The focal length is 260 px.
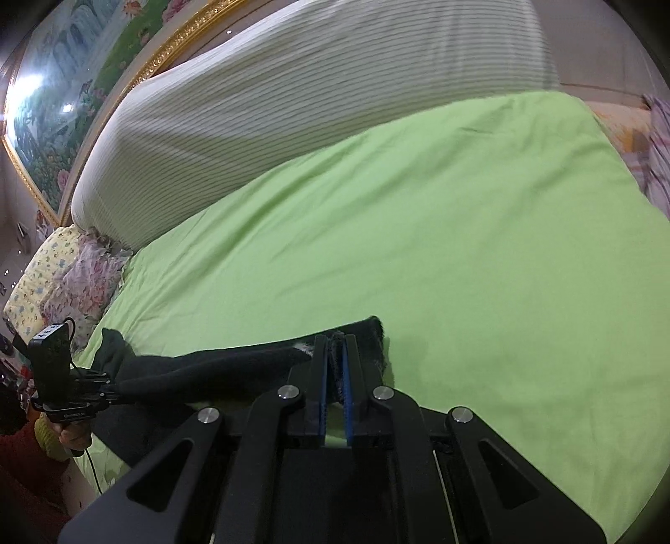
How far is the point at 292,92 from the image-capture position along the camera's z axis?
1.090ft

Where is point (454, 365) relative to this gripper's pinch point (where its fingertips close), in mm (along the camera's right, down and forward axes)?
(78, 22, 25)

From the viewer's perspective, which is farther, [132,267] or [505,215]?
[132,267]

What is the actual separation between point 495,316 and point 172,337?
16.42 inches

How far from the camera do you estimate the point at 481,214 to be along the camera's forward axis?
20.5 centimetres

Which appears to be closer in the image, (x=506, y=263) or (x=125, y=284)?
(x=506, y=263)

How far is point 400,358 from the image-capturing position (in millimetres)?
171

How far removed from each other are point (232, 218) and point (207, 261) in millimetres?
85

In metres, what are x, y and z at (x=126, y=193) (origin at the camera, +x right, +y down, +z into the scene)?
(-0.539, -0.222, 0.469)

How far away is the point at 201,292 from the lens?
0.359 metres

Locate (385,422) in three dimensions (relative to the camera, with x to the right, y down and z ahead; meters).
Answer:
(0.015, 0.045, 0.071)

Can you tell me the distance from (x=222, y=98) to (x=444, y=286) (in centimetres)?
45.3

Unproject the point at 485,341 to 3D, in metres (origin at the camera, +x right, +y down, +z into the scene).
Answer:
(0.103, 0.043, 0.154)

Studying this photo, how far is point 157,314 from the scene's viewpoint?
395 mm

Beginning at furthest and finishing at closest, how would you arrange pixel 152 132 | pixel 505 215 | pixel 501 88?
pixel 152 132 → pixel 501 88 → pixel 505 215

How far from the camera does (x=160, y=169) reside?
1.407 feet

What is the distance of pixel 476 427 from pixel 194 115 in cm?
55.3

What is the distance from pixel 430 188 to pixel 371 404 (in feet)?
0.763

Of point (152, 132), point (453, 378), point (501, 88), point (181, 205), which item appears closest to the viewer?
point (453, 378)

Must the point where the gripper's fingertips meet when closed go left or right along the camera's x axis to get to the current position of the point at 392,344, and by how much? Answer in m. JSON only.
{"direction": "right", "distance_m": 0.039}

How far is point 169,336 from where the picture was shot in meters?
0.342

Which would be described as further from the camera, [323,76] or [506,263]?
[323,76]

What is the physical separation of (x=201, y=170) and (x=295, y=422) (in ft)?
1.711

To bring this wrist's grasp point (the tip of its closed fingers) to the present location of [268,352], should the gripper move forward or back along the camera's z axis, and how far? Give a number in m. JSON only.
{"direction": "forward", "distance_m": 0.026}

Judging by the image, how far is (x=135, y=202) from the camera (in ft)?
1.617

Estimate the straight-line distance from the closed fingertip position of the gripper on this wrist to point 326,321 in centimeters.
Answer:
8.7

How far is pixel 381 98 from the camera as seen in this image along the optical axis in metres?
0.324
